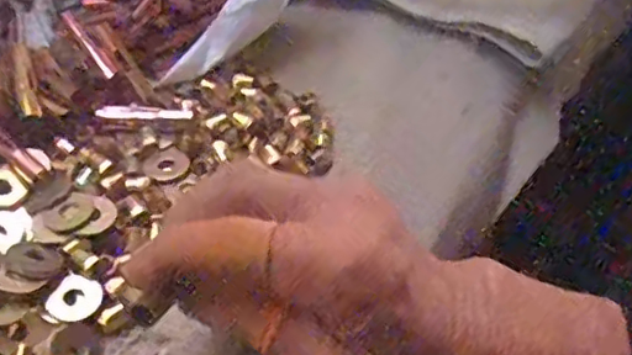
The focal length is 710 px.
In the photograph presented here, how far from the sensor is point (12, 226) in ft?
0.965

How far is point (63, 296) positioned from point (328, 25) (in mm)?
210

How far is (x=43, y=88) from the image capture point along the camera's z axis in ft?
1.100

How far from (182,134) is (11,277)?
10.3 cm

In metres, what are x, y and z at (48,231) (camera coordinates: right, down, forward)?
(-0.109, 0.022, 0.291)

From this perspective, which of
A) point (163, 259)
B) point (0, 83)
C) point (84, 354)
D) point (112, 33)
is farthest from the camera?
point (112, 33)

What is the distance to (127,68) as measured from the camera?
0.354 meters

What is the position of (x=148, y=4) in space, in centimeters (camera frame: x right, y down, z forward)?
(-8.6, -8.9, 36.9)

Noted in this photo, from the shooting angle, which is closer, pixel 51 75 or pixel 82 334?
pixel 82 334

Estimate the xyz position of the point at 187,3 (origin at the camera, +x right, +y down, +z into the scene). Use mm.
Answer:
(-67, -90, 372)

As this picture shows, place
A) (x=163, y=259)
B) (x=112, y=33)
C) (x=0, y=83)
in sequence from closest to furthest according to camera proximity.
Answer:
(x=163, y=259), (x=0, y=83), (x=112, y=33)

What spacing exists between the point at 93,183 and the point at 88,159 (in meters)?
0.015

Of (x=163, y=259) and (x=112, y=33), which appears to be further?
(x=112, y=33)

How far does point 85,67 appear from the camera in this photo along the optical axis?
1.140 feet

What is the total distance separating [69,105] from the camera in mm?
335

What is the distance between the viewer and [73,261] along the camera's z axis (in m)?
0.286

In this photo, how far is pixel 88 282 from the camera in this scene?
0.930ft

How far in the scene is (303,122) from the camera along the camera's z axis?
14.02 inches

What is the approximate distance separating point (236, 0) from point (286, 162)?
90 millimetres

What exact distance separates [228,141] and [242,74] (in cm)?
5.5

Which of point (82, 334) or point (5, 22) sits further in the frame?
point (5, 22)

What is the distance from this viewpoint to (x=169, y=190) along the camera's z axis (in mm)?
318
